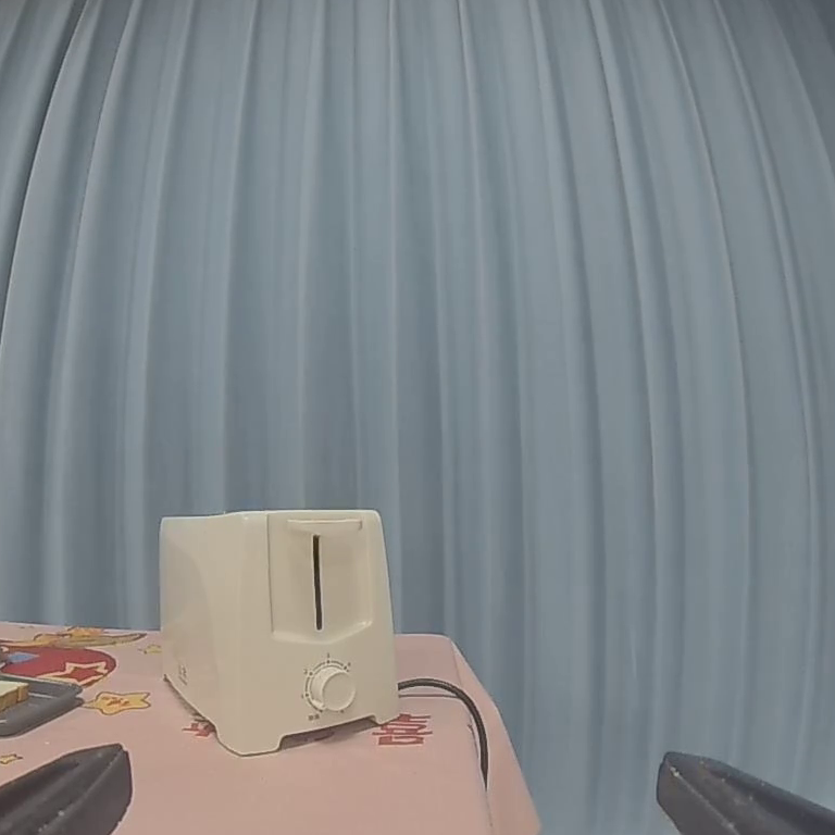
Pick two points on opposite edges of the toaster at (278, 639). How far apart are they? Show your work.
Physical size ≈ 15.2 cm
Opposite edges: (268, 511), (286, 736)
Size in the image = √((286 - 268)² + (736 - 511)²) = 226 px
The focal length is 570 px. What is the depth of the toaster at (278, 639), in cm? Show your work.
Depth = focal length × physical size / size in the image = 570 × 15.2 / 226 = 38.3 cm
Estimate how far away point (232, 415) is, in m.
1.268
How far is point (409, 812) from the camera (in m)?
0.279
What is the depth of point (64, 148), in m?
1.321
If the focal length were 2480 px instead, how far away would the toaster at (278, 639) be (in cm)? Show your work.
Depth = focal length × physical size / size in the image = 2480 × 15.2 / 226 = 166.8 cm
